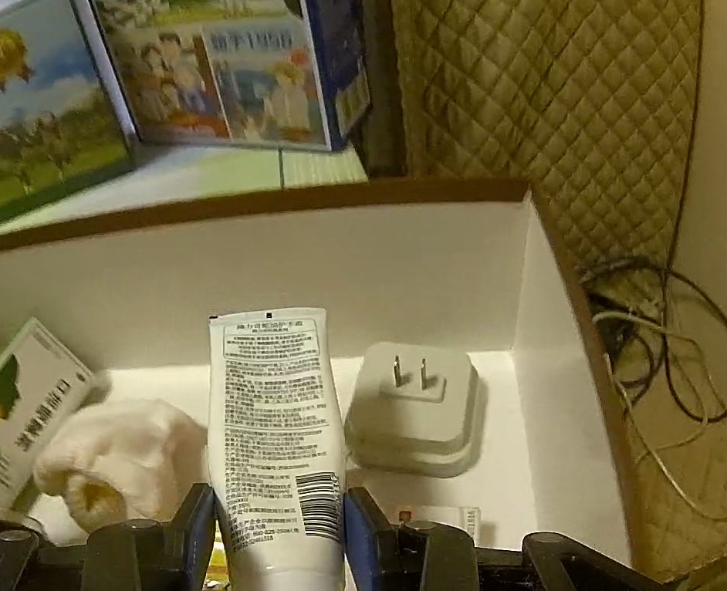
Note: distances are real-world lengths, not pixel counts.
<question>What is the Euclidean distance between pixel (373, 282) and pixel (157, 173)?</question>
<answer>32.1 centimetres</answer>
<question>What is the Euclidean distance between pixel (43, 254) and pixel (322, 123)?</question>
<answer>27.7 centimetres</answer>
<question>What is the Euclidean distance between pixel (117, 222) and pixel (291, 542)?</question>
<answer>20.1 centimetres</answer>
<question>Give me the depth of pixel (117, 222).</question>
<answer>26.8 centimetres</answer>
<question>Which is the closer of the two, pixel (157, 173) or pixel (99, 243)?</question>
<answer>pixel (99, 243)</answer>
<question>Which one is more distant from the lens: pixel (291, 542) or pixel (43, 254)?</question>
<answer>pixel (43, 254)</answer>
